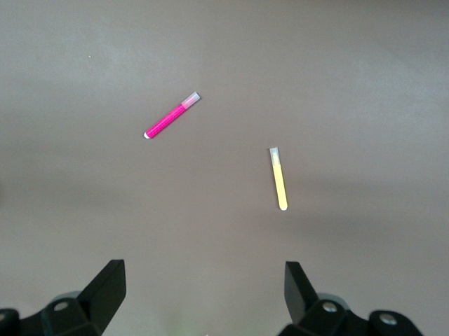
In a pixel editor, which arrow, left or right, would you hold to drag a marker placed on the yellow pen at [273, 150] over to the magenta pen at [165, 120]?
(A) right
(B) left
(B)
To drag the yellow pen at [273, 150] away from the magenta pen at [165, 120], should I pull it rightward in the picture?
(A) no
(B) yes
(B)
